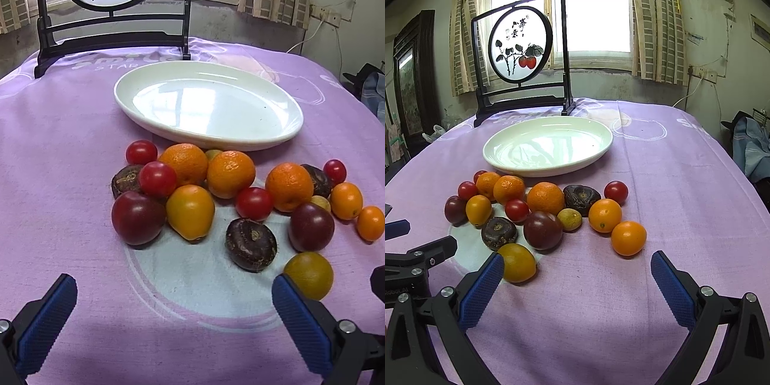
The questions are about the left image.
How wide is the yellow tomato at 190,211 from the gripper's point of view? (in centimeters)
It measures about 3.8 centimeters.

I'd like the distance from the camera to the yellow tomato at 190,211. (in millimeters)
172 millimeters or so.

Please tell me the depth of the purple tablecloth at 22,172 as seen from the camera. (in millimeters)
That's 227 millimeters.

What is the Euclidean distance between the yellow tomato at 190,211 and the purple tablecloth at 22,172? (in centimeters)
Roughly 19.5 centimeters in a straight line.

